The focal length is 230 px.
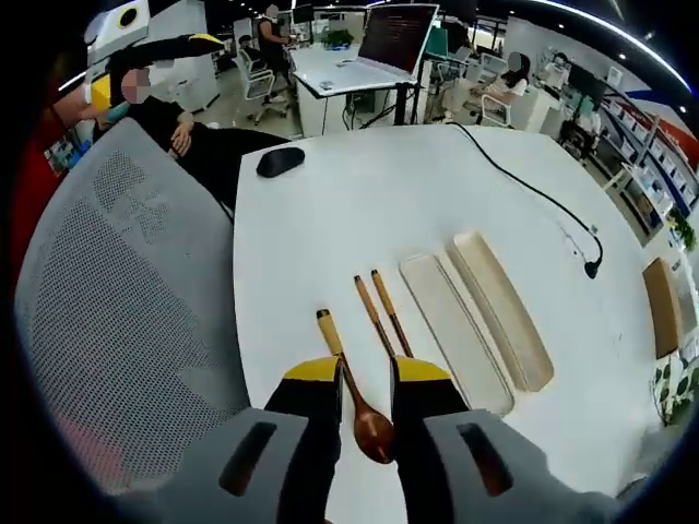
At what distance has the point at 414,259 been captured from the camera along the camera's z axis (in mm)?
302

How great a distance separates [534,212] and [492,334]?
301mm

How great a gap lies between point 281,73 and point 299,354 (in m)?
3.976

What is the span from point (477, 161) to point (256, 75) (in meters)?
3.118

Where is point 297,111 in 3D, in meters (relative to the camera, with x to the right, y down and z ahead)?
(-0.824, -1.872, 2.515)

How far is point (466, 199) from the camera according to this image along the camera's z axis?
0.378m

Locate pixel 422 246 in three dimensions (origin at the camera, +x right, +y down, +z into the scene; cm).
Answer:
(8.6, -1.3, 31.6)

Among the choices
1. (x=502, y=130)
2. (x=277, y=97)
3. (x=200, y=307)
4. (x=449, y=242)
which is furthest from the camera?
(x=277, y=97)

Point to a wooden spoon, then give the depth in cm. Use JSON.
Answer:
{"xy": [352, 386], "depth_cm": 20.9}

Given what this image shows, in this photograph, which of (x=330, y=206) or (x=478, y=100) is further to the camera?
(x=478, y=100)

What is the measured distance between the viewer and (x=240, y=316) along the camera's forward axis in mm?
252

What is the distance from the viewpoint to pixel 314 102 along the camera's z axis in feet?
5.828

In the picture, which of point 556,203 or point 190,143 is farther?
point 190,143

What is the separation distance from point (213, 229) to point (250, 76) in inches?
121.49

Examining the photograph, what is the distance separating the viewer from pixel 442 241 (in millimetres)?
321

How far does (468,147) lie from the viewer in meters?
0.493

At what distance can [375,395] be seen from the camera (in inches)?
8.20

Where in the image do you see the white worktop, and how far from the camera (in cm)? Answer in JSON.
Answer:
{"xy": [362, 218], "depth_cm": 34.3}

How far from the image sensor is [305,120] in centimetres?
191.7
